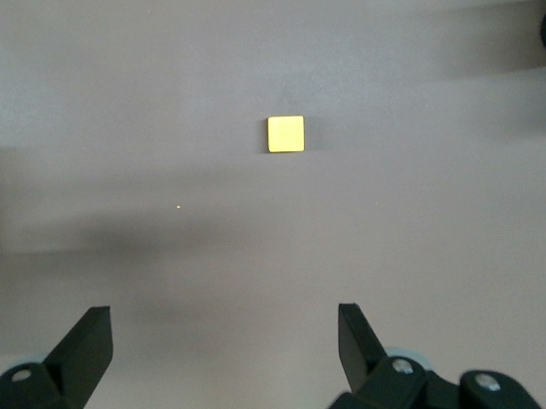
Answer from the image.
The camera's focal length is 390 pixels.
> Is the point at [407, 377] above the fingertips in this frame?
no
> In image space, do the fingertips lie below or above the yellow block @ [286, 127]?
below
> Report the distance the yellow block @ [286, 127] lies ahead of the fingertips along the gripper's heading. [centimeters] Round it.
40
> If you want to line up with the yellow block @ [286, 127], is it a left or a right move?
right
